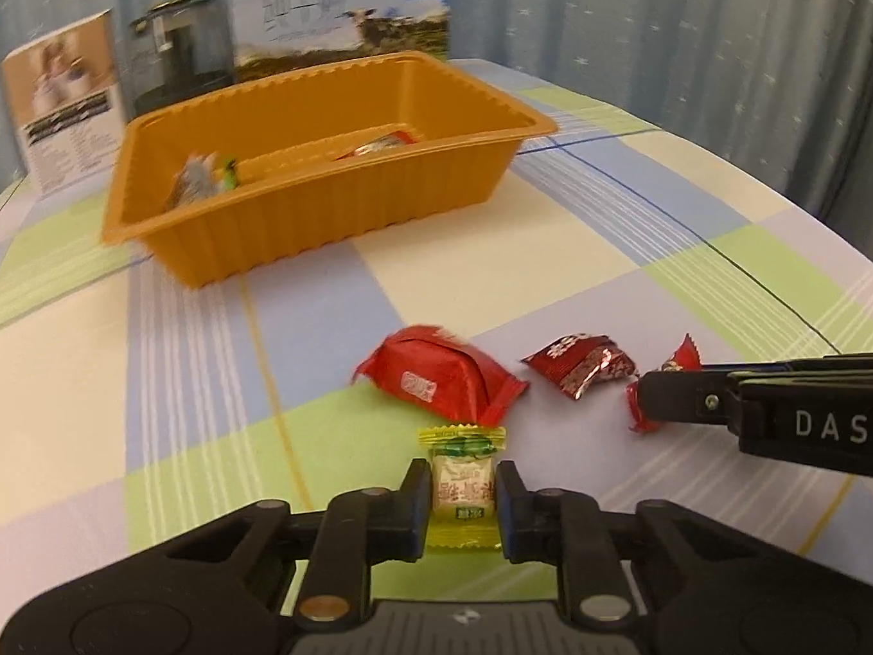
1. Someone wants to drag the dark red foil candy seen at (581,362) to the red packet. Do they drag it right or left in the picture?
left
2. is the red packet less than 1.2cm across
nope
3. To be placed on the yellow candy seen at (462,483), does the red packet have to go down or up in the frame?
down
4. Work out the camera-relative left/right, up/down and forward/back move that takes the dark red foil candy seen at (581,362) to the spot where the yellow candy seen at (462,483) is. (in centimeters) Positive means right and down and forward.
[-5.0, +3.6, -5.8]
